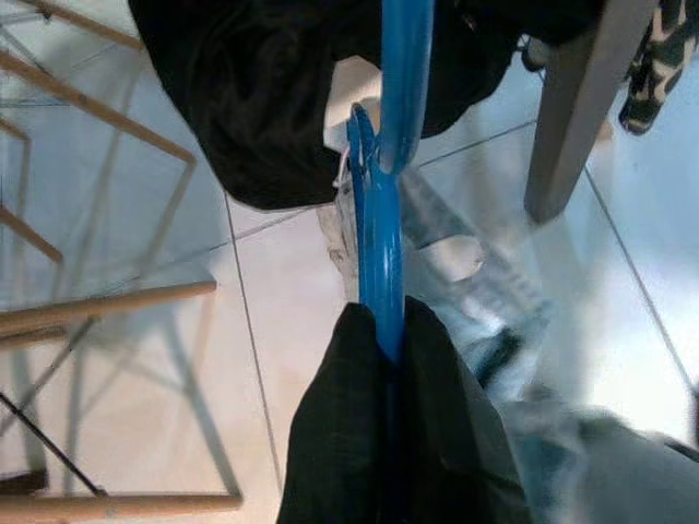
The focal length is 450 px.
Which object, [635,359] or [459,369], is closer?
[459,369]

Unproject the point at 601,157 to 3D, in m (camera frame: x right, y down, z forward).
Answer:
(0.346, -0.144, 0.615)

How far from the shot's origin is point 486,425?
0.065 meters

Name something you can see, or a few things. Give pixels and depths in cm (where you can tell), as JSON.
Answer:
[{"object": "blue hanger", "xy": [381, 218]}, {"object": "worktop leg", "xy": [575, 103], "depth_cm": 34.3}]

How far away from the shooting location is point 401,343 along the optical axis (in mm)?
81

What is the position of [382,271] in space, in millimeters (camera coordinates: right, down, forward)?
(6, 2, 85)

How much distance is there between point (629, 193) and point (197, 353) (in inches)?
27.46

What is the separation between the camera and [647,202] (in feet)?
1.934

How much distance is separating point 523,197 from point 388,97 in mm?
626

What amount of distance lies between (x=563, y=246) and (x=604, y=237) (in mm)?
53

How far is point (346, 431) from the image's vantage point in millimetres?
62

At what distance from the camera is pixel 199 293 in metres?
0.754

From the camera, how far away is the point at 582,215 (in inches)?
24.12

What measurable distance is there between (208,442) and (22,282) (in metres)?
0.542

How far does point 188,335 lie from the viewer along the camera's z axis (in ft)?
2.498

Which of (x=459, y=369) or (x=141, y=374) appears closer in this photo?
(x=459, y=369)

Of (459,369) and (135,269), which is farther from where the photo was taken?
(135,269)

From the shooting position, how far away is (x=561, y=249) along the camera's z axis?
614 millimetres
